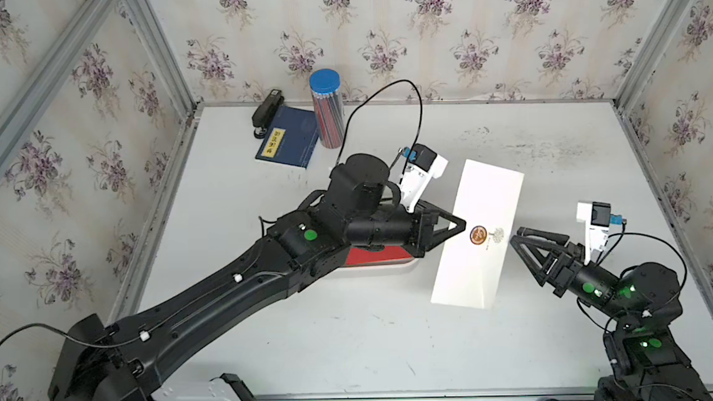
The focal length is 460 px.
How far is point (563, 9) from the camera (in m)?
1.083
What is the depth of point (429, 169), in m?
0.632
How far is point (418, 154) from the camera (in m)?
0.629
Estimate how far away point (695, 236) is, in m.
1.019
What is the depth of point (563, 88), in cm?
125.5
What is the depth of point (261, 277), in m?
0.491
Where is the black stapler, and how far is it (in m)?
(264, 114), 1.146 m
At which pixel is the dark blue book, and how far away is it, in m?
(293, 134), 1.154 m
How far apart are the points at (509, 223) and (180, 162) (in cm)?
82.7
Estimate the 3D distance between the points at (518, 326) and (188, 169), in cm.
82.5
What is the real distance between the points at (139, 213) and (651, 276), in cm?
103.5
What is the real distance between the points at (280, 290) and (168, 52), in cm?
83.5
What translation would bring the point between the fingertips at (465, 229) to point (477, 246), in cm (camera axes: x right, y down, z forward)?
2.2, 3.0, 1.7
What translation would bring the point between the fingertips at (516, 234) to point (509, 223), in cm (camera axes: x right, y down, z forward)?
-1.8, -2.3, -2.9
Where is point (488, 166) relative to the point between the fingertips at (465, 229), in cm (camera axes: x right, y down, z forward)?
3.7, -9.3, 1.4
